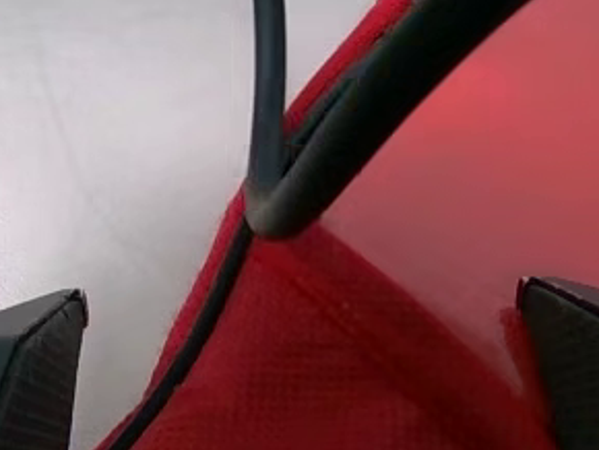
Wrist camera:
The point at [521, 329] has a depth from the camera of eleven centimetres.
The point at [182, 418] has a depth from the camera of ten centimetres.
The point at [412, 300] has a depth from the camera of eleven centimetres.
The point at [122, 436] has a depth from the camera of ten centimetres.
The point at [122, 44] has a depth from the camera of sixteen centimetres.
